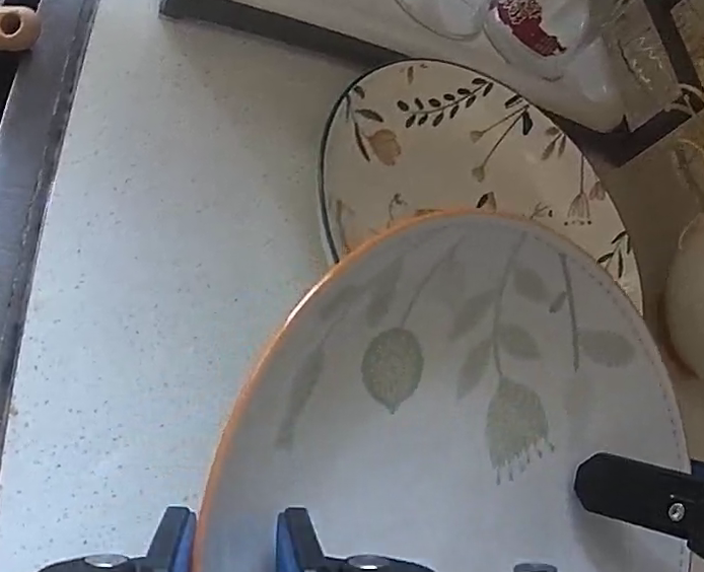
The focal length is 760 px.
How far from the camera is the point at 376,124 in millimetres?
343

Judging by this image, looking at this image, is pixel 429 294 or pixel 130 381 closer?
pixel 429 294

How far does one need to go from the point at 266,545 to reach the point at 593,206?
11.23 inches

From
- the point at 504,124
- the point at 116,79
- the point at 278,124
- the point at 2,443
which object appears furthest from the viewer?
the point at 504,124

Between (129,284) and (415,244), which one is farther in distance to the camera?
(129,284)

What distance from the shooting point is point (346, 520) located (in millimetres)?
184

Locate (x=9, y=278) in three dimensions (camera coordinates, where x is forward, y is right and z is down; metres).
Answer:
(0.243, -0.117, -0.004)

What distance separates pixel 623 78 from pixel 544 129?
128 mm

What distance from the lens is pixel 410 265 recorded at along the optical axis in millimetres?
196

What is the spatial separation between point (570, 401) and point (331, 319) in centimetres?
9.0

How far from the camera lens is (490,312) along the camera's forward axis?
8.49 inches

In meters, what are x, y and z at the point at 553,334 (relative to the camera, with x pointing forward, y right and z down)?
(0.224, 0.061, 0.014)

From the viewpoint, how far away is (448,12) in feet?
1.363

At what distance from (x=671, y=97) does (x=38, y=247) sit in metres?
0.358

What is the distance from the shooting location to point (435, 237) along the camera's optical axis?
0.198 metres

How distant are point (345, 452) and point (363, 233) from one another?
146mm

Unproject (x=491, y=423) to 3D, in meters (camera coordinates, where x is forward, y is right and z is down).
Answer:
(0.218, 0.041, 0.039)

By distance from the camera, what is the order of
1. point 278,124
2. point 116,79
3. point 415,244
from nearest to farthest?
1. point 415,244
2. point 116,79
3. point 278,124

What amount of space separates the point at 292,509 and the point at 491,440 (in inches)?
3.63

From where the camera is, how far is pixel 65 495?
8.82 inches

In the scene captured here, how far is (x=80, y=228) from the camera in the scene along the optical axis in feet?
0.866

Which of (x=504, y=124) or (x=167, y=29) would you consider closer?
(x=167, y=29)

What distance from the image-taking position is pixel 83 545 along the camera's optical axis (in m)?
0.220
